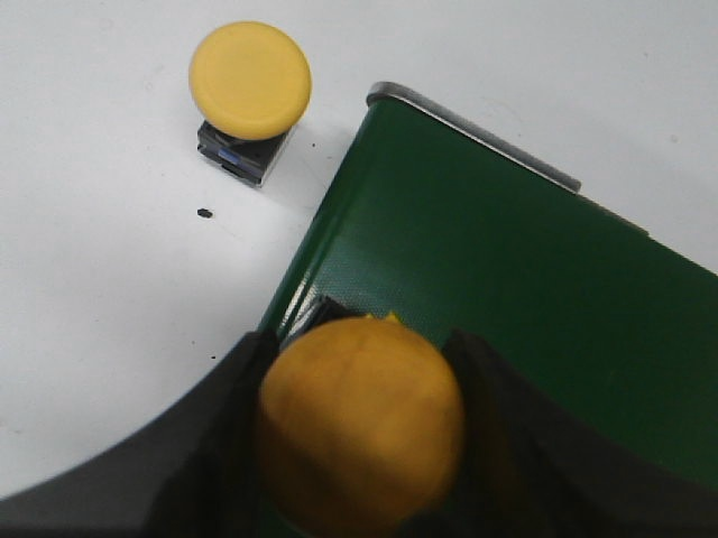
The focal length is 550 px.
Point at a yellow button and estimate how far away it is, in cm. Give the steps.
Position in the image: (250, 79)
Edges: (190, 80), (310, 80)
Span in the image = 310 - 190 = 120 px
True span ~ 3.7 cm
Depth = focal length * true span / span in the image = 550 * 3.7 / 120 = 17.0 cm
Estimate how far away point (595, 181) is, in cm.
28.0
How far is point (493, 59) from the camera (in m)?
0.276
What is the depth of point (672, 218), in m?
0.286
